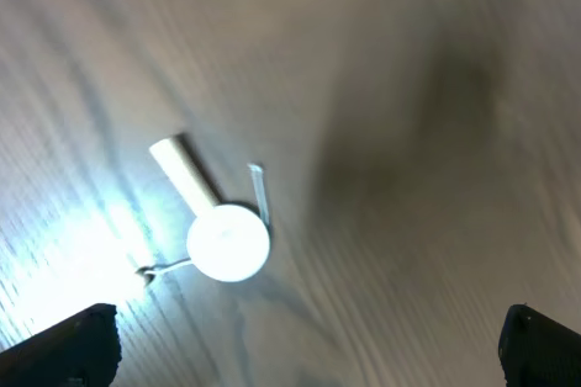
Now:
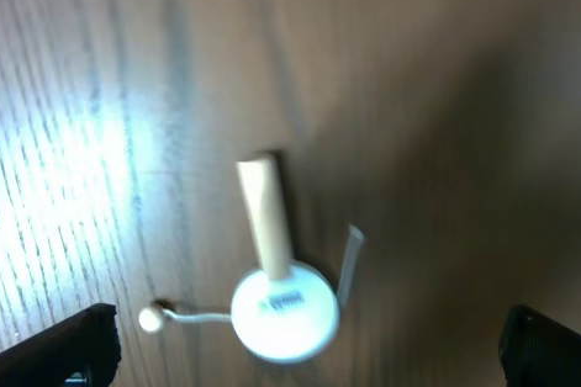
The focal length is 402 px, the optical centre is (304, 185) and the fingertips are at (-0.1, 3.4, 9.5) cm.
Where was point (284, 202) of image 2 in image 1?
[195, 165]
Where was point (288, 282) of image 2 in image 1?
[220, 219]
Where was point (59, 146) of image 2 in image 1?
[37, 184]
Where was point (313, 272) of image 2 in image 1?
[237, 207]
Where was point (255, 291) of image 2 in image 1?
[200, 233]
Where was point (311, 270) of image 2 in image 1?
[234, 206]
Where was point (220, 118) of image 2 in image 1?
[132, 127]
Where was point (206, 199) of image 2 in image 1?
[145, 184]
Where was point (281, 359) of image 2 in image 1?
[241, 278]
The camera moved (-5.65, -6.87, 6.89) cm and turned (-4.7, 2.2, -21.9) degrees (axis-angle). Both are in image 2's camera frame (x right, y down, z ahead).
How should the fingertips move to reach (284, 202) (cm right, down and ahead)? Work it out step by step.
In image 1: (195, 165)
Lens distortion: small
Without the rotation = (195, 165) rotated by (4.7, -2.2, 21.9) degrees = (199, 89)
Shift in y = 89 - 202 = -113 px
Pixels from centre = 89 - 185 = -96 px
Depth = (focal length × move down - pixels from centre × move ahead) / shift = (402 × (-6.87) - (-96) × 6.89) / (-113) = (-2761.74 - (-661.44)) / (-113) = -2100.3 / (-113) = 18.6 cm
Right of the camera = (x - centre x) × depth / focal length = (284 - 304) × 18.6 / 402 = -0.9 cm
Down from the camera = (y - centre y) × depth / focal length = (202 - 185) × 18.6 / 402 = 0.8 cm
From the fingertips = (right, down, depth) - fingertips = (-0.9, 0.8, 18.6) - (-0.1, 3.4, 9.5) = (-0.8, -2.6, 9.1) cm
Between the fingers? no
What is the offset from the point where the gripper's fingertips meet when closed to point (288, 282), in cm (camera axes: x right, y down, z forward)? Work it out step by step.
In image 1: (220, 219)
Lens distortion: small
Without the rotation = (220, 219) rotated by (4.7, -2.2, 21.9) degrees = (204, 150)
Shift in y = 150 - 282 = -132 px
Pixels from centre = 150 - 185 = -35 px
Depth = (focal length × move down - pixels from centre × move ahead) / shift = (402 × (-6.87) - (-35) × 6.89) / (-132) = (-2761.74 - (-241.15)) / (-132) = -2520.59 / (-132) = 19.1 cm
Right of the camera = (x - centre x) × depth / focal length = (288 - 304) × 19.1 / 402 = -0.8 cm
Down from the camera = (y - centre y) × depth / focal length = (282 - 185) × 19.1 / 402 = 4.6 cm
From the fingertips = (right, down, depth) - fingertips = (-0.8, 4.6, 19.1) - (-0.1, 3.4, 9.5) = (-0.7, 1.2, 9.6) cm
Between the fingers? no
